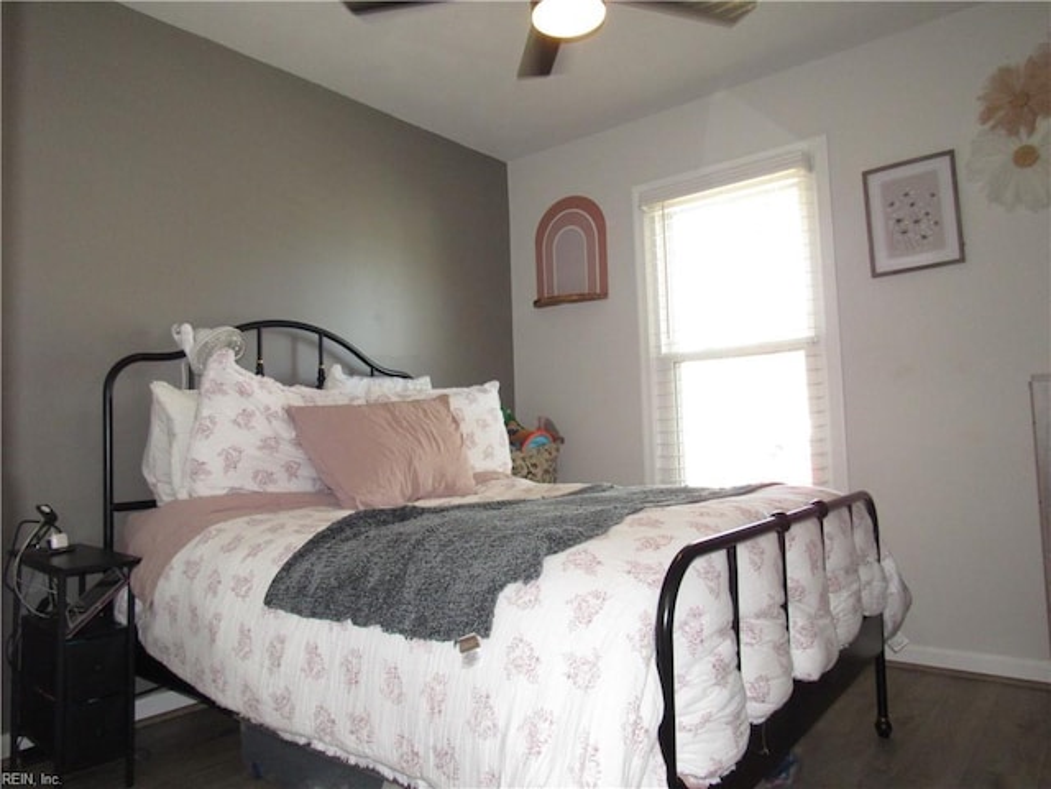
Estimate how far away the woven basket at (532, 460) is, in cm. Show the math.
Edge pixels: (512, 462), (558, 462)
Physical size ≈ 22.2 cm
Size in the image = 558 − 512 = 46 px
Focal length ≈ 730 px
Depth = focal length × physical size / size in the image = 730 × 22.2 / 46 = 352.3 cm
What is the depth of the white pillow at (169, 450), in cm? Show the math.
Edge pixels: (173, 385), (161, 504)
Physical size ≈ 37.1 cm
Size in the image = √((173 − 161)² + (504 − 385)²) = 120 px
Depth = focal length × physical size / size in the image = 730 × 37.1 / 120 = 225.7 cm
